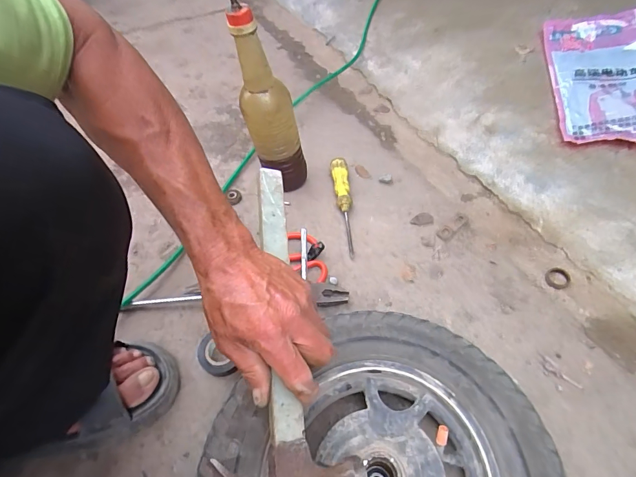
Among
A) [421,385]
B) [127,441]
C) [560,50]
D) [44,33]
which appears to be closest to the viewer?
[44,33]

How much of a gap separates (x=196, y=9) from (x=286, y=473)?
1302 mm

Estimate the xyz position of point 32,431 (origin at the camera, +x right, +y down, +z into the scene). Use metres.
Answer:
(-0.266, 0.181, 0.371)

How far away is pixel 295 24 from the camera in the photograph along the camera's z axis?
1.069m

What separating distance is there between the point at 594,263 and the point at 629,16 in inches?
21.85

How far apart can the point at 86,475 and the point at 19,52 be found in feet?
1.413

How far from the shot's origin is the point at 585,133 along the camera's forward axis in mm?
617

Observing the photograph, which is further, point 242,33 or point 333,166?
point 333,166

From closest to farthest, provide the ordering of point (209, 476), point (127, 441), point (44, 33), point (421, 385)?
point (44, 33)
point (209, 476)
point (421, 385)
point (127, 441)

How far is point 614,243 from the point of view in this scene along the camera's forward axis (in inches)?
20.75

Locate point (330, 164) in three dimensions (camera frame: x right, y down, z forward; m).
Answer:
(0.024, -0.133, 0.688)

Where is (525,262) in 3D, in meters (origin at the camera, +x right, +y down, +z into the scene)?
(0.306, 0.035, 0.551)

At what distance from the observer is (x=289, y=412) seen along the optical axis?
329 mm

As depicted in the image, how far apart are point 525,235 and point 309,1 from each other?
92.0 centimetres

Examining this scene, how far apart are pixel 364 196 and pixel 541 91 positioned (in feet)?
1.310

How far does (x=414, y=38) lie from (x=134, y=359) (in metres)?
0.865

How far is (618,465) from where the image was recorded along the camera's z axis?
398 mm

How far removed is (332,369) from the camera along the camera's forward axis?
1.343 feet

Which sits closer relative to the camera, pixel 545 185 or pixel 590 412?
pixel 590 412

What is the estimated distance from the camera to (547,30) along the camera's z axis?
755 mm

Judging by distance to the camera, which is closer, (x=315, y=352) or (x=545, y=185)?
(x=315, y=352)

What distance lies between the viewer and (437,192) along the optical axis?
0.647 meters

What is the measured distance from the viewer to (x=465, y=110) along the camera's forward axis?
73.4 cm
